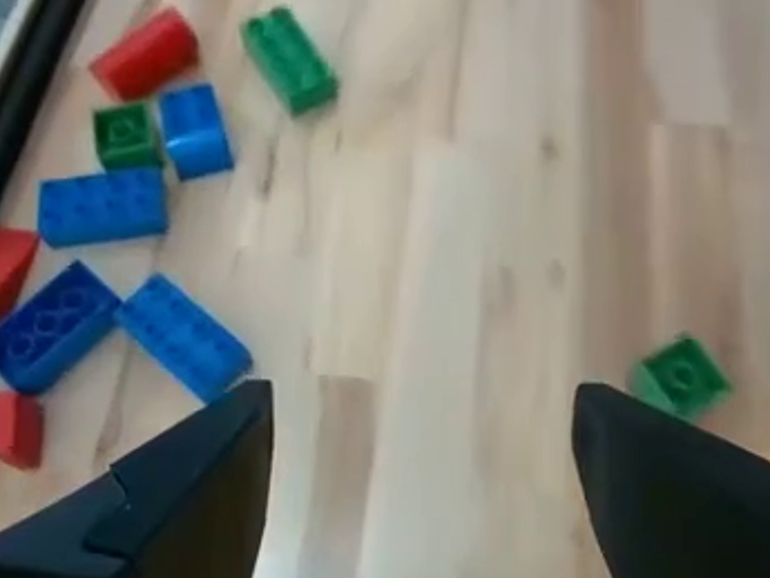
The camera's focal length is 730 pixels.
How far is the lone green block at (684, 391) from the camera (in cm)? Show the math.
Actual size ≈ 3.3 cm
Edge pixels: (654, 352), (702, 414)
Size in the image = √((702 - 654)² + (414 - 352)²) = 78 px
Depth = focal length · actual size / size in the image = 730 · 3.3 / 78 = 30.9 cm
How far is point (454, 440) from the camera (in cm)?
33.8
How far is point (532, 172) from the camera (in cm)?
40.0
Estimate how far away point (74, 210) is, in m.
0.374
